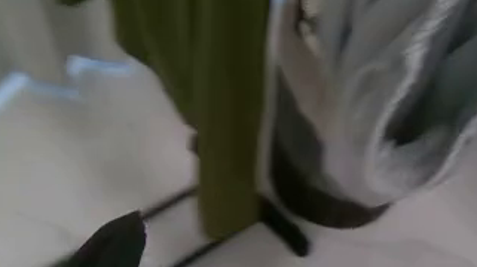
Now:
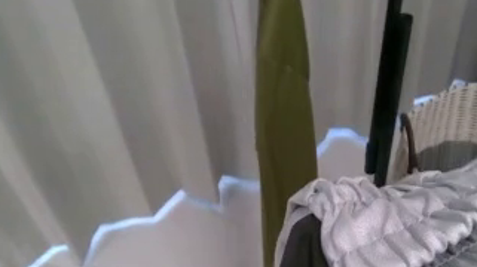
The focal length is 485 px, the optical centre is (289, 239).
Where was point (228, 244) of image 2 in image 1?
[84, 137]
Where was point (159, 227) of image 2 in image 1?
out of view
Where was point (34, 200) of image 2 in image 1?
out of view
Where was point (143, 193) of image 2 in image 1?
out of view
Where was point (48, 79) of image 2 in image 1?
out of view
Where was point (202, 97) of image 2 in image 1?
out of view
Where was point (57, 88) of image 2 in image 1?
out of view
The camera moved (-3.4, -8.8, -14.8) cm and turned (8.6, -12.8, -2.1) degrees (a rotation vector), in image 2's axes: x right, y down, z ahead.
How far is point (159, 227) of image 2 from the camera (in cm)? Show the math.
Match in image 1: out of view, so can't triangulate
Depth ≈ 142.9 cm
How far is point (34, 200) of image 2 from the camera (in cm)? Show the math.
Match in image 1: out of view, so can't triangulate
Depth ≈ 121.0 cm
